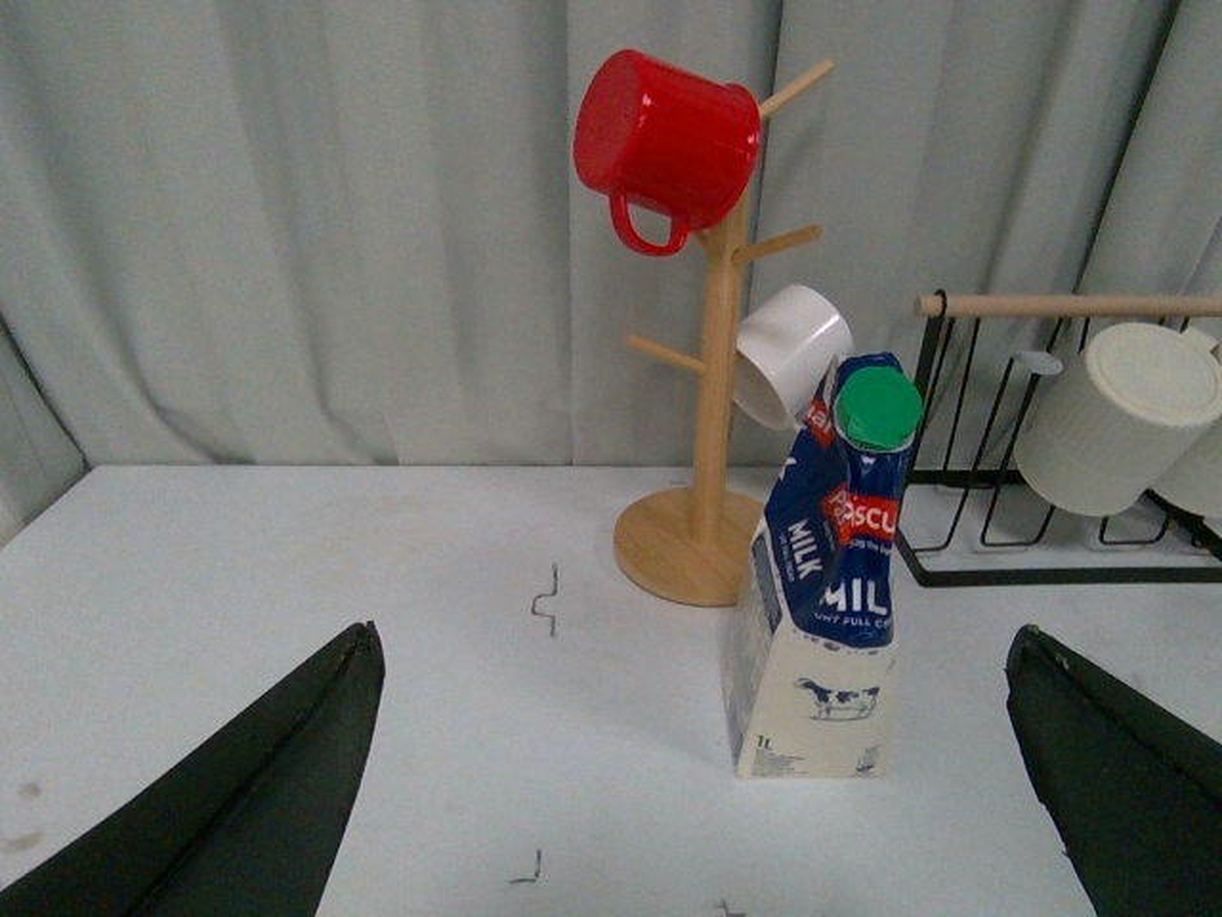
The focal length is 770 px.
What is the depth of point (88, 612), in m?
0.48
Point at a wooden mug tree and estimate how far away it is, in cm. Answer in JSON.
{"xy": [684, 535], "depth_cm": 52.9}
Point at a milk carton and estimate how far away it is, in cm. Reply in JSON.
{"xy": [808, 667], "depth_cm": 31.8}
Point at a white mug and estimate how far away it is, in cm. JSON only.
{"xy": [1138, 396], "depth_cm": 41.0}
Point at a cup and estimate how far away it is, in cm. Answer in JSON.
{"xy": [663, 138], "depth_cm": 34.5}
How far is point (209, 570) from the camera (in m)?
0.52
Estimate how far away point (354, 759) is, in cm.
9.1
